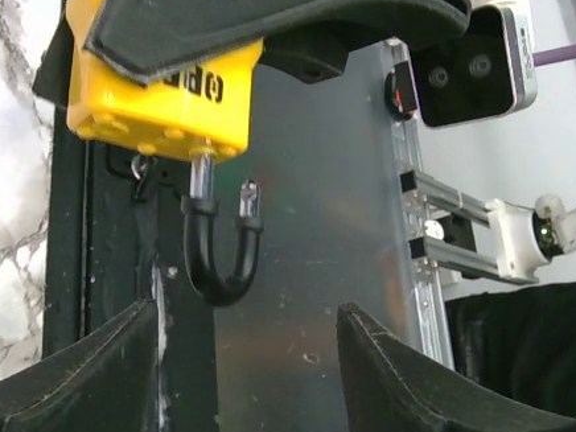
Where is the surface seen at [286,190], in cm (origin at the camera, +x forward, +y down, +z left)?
(61.7, -2.9, 0.3)

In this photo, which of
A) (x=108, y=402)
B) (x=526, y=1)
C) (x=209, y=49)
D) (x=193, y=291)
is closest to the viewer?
(x=108, y=402)

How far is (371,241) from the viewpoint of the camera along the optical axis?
72.5 cm

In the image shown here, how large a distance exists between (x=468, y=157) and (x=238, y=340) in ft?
7.183

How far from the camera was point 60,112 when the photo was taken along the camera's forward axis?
432 mm

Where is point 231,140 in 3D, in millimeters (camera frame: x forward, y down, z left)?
(135, -19, 15)

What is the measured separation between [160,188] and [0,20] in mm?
187

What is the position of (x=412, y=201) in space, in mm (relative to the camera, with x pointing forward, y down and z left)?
(834, -22, -198)

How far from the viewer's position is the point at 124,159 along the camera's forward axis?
0.459 metres

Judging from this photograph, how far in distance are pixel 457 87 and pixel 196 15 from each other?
0.132 m

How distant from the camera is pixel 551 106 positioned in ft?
7.465

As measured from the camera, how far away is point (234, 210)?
0.544 metres

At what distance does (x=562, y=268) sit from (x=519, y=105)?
214.9 centimetres

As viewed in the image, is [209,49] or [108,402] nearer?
[108,402]

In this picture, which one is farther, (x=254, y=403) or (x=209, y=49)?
(x=254, y=403)

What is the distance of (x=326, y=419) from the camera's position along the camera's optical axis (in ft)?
1.829

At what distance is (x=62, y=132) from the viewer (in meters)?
0.429

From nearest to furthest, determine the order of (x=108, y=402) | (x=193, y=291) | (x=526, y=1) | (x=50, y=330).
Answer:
(x=108, y=402) < (x=526, y=1) < (x=50, y=330) < (x=193, y=291)

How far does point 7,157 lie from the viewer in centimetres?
38.7

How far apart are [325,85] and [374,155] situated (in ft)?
0.429

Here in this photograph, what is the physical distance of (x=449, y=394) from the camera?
0.265 feet

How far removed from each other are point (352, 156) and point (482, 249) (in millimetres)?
411
